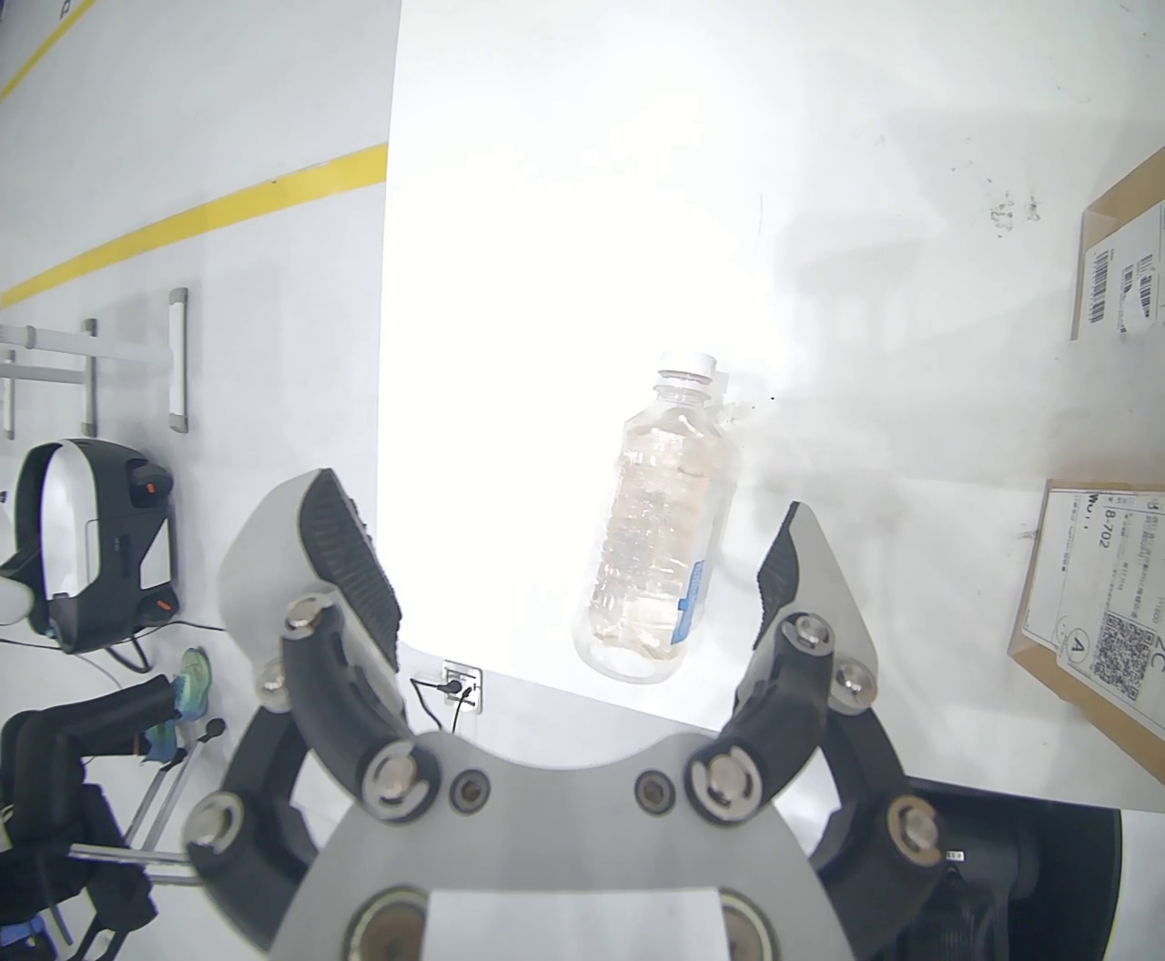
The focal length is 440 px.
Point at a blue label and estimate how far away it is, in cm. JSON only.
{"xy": [697, 569], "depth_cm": 24.6}
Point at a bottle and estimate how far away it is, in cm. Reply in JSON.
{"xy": [633, 629], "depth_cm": 29.0}
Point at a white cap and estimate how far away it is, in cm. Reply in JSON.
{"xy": [697, 365], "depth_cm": 25.1}
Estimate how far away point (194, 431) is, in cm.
139.8
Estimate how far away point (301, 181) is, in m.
1.175
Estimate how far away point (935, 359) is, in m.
0.222
